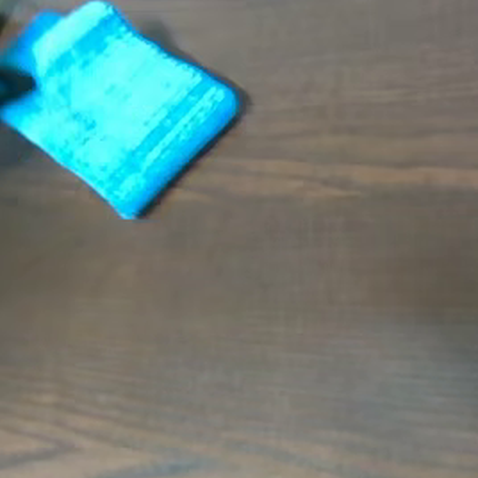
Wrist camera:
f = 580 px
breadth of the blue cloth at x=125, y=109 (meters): 0.11
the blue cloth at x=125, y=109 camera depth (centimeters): 41
